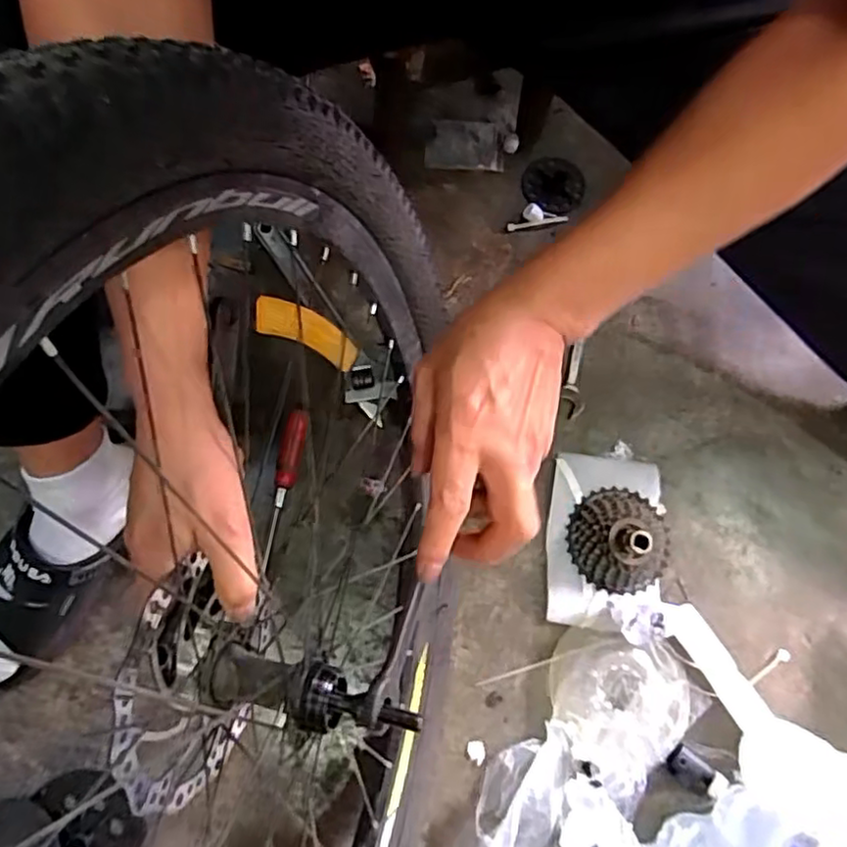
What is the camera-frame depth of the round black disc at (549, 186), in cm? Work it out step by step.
Edges: (520, 186), (586, 186)
True span across the line of sight ≈ 8.1 cm
Span in the image = 586 − 520 = 66 px
Focal length ≈ 650 px
Depth = focal length × true span / span in the image = 650 × 8.1 / 66 = 79.8 cm
